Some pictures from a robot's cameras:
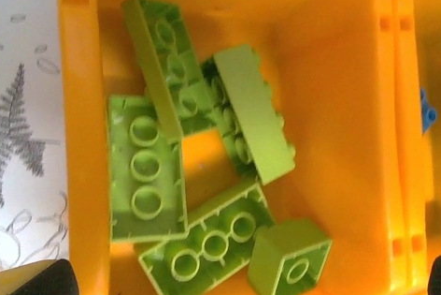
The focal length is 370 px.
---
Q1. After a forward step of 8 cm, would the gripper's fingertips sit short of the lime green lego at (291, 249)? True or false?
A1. false

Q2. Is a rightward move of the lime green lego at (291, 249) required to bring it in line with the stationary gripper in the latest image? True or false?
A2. false

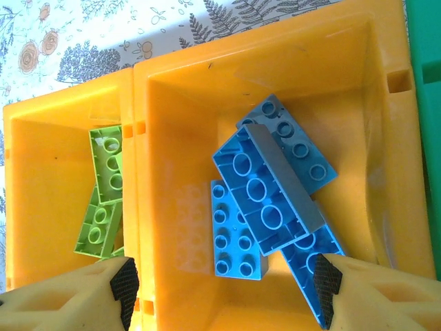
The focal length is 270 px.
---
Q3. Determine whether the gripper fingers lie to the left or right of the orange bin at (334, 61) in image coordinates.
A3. left

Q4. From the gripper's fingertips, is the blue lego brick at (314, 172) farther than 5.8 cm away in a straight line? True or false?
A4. true

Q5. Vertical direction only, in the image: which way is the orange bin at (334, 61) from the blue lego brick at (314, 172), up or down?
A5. up

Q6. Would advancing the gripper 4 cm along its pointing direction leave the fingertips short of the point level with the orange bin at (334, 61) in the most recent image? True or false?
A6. true

